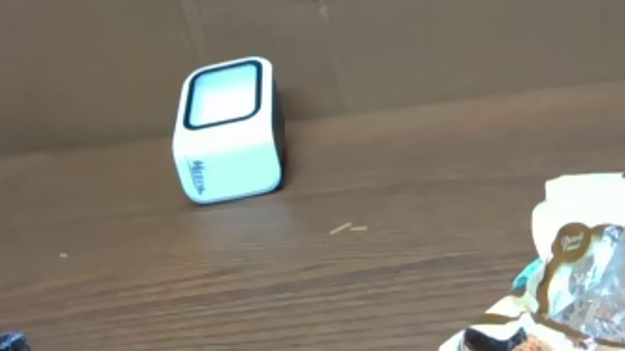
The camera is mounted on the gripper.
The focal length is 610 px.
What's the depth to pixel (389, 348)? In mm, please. 346 millimetres
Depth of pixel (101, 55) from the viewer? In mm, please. 695 millimetres
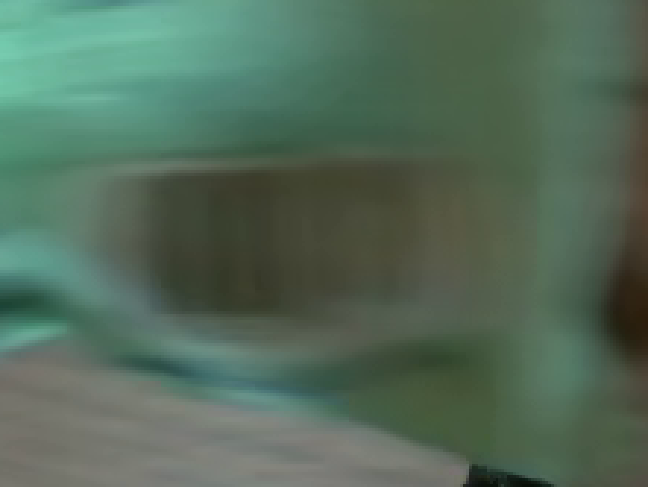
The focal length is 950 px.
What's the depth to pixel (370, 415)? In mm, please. 108 millimetres
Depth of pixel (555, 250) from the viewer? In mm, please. 98 millimetres
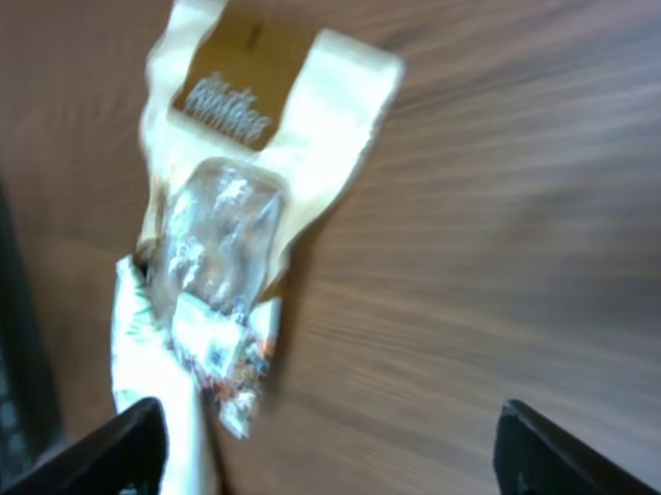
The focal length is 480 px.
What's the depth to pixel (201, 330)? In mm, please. 284 millimetres
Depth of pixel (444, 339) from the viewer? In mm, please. 220 millimetres
